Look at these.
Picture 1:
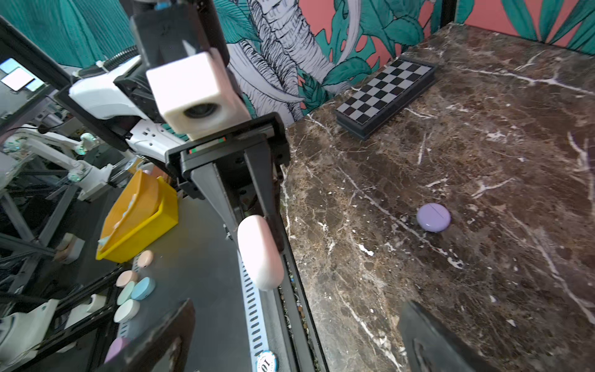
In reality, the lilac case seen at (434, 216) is 2.0 inches wide.
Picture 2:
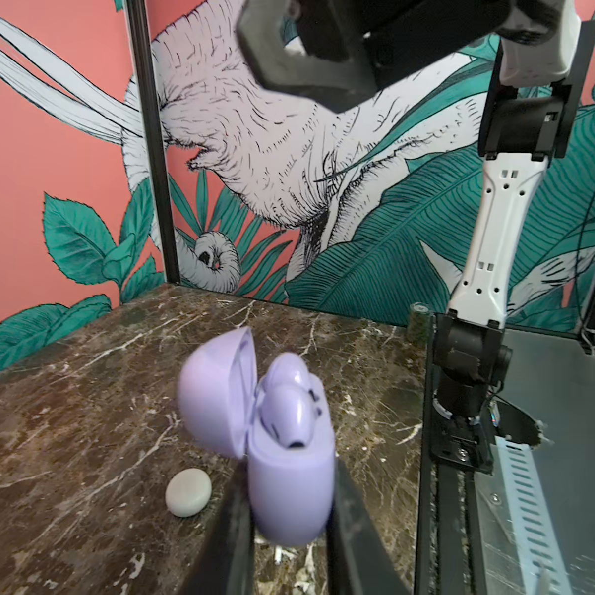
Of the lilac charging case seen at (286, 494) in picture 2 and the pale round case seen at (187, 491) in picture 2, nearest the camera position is the lilac charging case.
